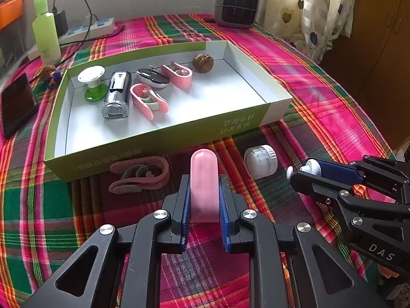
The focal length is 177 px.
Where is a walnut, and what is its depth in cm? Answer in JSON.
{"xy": [203, 62], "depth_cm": 22.1}
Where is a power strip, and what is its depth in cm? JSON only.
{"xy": [99, 29], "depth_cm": 30.9}
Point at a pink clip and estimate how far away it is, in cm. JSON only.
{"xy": [139, 175], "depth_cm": 12.6}
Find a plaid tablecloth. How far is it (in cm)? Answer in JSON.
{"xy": [304, 77], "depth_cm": 28.7}
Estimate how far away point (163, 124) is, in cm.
17.2
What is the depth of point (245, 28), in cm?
41.7
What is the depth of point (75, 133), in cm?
15.0
